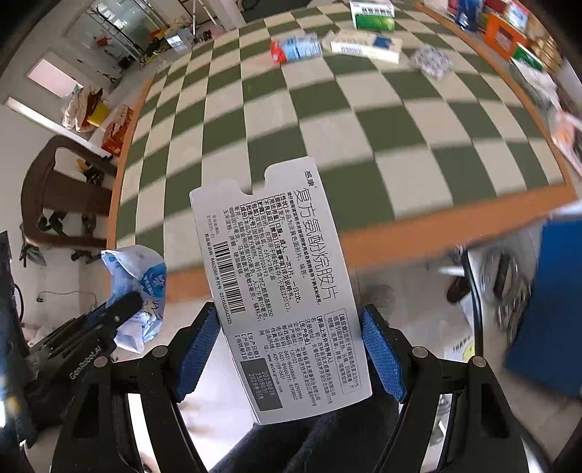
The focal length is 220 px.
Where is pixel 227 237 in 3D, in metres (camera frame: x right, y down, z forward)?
(-0.029, -0.006, 0.101)

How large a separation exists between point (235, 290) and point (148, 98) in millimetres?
636

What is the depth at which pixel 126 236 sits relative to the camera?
1.041 ft

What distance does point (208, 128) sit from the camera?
30.6 cm

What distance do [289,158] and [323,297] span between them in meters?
0.205

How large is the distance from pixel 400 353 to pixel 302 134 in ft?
0.874

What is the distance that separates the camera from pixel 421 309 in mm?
818

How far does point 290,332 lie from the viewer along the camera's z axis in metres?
0.099

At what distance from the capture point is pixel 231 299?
0.100 meters

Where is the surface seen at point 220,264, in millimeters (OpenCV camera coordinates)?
(-32, 7, 100)

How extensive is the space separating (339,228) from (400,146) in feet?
0.426

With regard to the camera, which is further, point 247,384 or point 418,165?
point 418,165

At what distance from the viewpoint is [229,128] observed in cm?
29.3

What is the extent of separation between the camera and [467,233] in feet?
0.618

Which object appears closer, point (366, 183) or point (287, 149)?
point (366, 183)

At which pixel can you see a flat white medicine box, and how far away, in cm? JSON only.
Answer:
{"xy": [280, 291], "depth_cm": 10.1}

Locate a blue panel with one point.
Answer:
(546,309)

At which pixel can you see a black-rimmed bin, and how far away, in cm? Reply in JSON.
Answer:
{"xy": [473, 291], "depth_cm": 42.0}

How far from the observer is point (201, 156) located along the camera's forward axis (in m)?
0.297

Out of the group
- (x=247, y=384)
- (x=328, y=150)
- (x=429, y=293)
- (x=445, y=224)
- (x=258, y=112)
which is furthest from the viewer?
(x=429, y=293)
